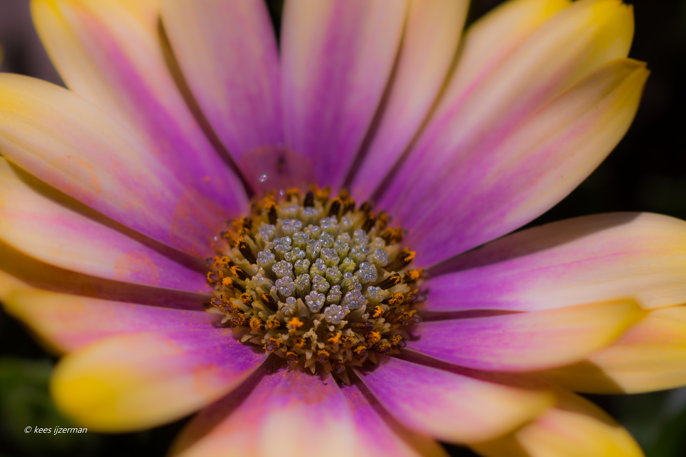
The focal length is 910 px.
- Distance from the spot at pixel <7, 145> to the yellow petal at <149, 376> (cm)? Roughly is fine.
- 2 centimeters
- Which is farther away in this picture, the spot at pixel <414, 81> or the yellow petal at <149, 376>?
- the spot at pixel <414, 81>
- Please tell me the depth of the spot at pixel <567, 285> as seen from the camera. Report lengths in cm. Roughly is fine.
- 8 centimeters
- Compute the depth of the spot at pixel <671, 261> in camera coordinates. Report lengths in cm. Roughly is fine.
- 8 centimeters
